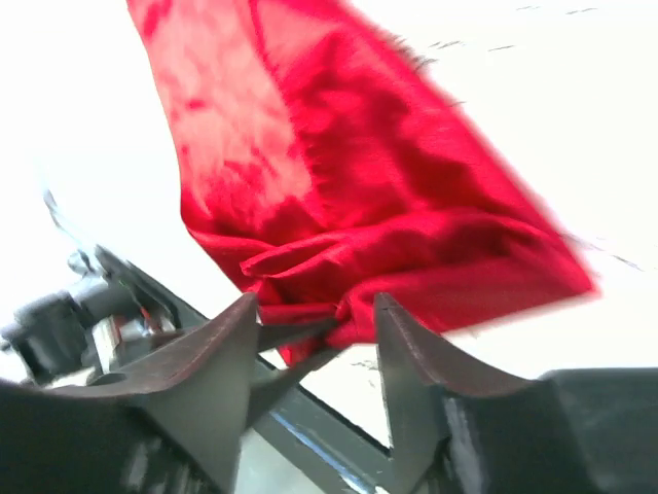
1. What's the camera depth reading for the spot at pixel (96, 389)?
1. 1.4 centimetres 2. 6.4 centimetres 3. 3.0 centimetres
2
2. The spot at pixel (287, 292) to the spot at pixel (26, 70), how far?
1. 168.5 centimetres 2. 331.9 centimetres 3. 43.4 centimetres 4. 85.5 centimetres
3
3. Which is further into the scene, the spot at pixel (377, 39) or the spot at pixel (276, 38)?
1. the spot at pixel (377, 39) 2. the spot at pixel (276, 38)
2
